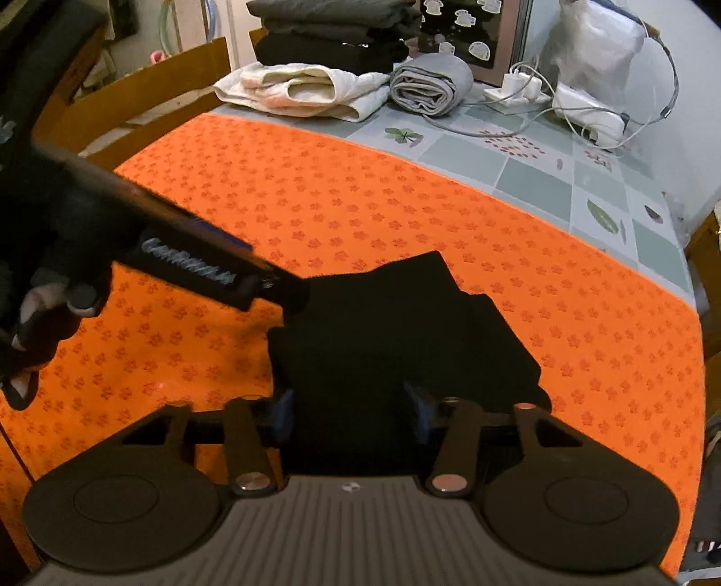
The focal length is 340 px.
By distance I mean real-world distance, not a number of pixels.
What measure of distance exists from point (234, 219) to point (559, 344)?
305mm

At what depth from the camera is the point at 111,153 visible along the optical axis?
47.7 cm

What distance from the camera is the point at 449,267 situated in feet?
0.868

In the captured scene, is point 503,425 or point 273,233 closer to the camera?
point 503,425

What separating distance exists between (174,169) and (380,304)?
34.7 cm

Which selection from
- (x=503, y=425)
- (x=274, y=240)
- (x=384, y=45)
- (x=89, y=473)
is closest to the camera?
(x=89, y=473)

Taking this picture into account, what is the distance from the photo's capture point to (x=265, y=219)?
30.2cm

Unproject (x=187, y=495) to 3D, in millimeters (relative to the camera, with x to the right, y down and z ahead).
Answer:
(-30, 34, 47)

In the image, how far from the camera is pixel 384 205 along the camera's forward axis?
0.310 metres

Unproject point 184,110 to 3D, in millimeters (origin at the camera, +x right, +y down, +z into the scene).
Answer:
(-351, -400, 542)

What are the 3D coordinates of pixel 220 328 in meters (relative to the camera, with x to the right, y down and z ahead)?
(-0.097, 0.018, 0.229)

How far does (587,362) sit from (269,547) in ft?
0.851

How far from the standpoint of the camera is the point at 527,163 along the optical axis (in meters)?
0.382

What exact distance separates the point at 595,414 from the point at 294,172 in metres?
0.367

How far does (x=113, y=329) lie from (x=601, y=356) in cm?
40.0

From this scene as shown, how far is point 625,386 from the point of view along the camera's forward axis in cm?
19.6

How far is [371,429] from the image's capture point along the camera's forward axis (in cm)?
15.6

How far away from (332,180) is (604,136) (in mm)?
526

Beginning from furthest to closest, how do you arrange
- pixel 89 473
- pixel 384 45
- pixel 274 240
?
pixel 384 45
pixel 274 240
pixel 89 473

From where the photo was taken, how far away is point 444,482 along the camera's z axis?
0.055m

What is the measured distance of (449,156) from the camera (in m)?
0.378

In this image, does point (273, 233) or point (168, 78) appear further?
point (168, 78)

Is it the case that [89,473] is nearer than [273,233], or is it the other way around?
[89,473]
